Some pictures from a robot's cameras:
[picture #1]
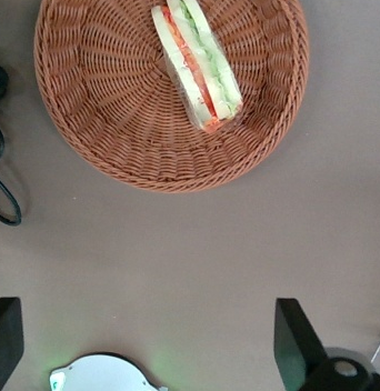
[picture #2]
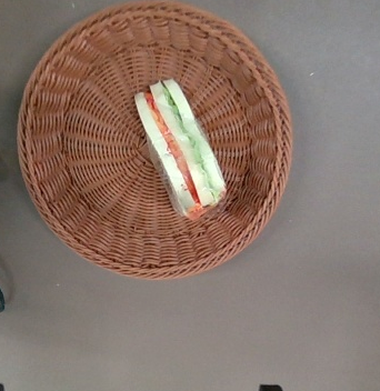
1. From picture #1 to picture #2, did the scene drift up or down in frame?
down
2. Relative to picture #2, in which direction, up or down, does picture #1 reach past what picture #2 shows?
down
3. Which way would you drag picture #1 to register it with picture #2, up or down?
down
